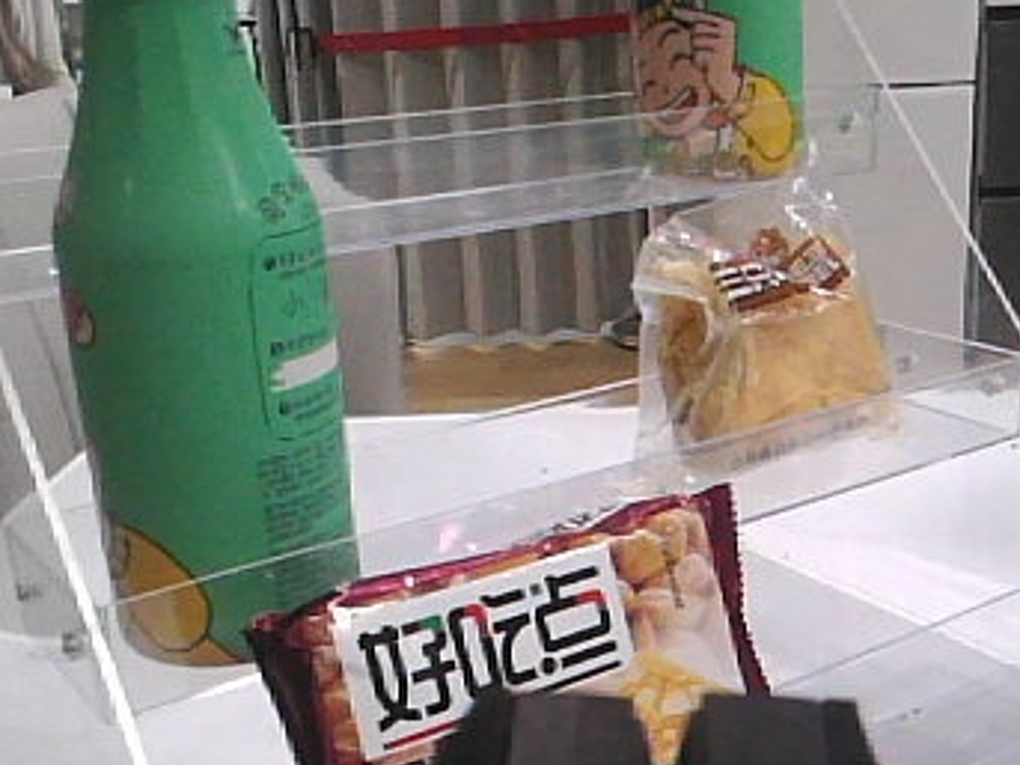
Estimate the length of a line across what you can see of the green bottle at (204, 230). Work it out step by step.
Physical size ~ 6.3 cm
Edges: (55, 249), (321, 217)
Apparent size = sqrt((321 - 55)**2 + (249 - 217)**2) = 268 px
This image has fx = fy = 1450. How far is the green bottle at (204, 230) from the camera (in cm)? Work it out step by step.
Distance from the camera = focal length * physical size / apparent size = 1450 * 6.3 / 268 = 34.1 cm
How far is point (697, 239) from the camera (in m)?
0.502
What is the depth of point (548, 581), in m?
0.379
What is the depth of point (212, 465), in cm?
36.5
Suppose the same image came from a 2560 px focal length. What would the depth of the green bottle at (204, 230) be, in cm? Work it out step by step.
Distance from the camera = focal length * physical size / apparent size = 2560 * 6.3 / 268 = 60.2 cm
